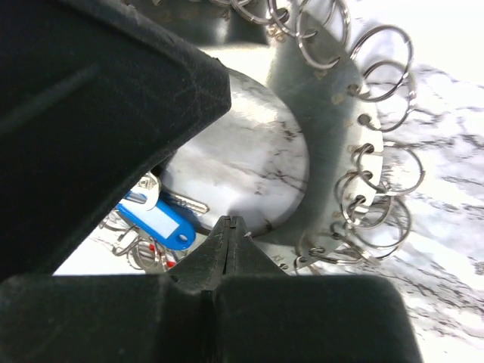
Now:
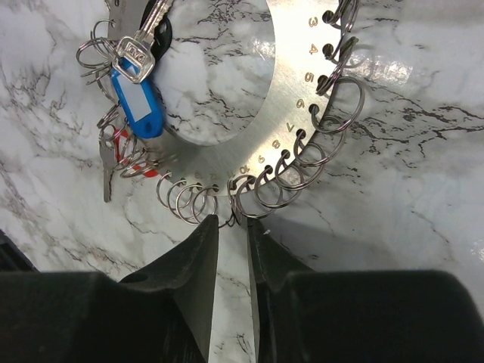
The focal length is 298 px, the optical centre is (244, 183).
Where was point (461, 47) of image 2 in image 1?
out of view
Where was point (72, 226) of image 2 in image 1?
hidden
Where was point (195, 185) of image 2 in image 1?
hidden
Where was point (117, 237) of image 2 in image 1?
hidden
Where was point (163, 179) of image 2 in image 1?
hidden
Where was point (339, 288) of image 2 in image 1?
on the gripper
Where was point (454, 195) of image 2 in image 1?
out of view
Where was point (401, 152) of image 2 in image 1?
out of view
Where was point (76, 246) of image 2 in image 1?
hidden
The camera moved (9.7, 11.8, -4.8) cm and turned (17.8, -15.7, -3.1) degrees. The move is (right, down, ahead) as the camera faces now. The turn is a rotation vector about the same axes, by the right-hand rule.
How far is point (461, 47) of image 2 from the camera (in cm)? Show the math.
Match in image 1: out of view, so can't triangulate
Depth: about 9.4 cm
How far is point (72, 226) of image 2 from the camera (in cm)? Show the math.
Match in image 1: hidden, so can't triangulate
Depth: about 26.7 cm
